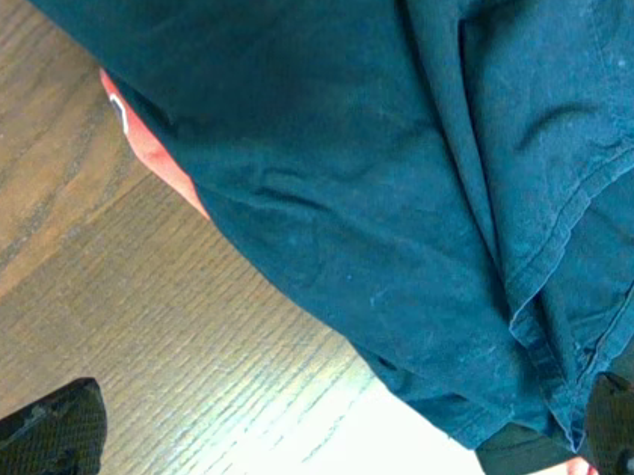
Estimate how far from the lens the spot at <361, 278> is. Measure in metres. Depth: 0.225m.
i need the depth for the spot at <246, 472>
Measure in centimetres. Maybe 25.3cm.
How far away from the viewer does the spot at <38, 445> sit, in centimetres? Around 8.0cm.
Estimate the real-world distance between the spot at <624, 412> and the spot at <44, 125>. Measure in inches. It's about 10.6in.
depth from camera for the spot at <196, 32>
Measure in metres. I'd say 0.224m.
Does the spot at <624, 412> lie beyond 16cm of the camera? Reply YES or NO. NO
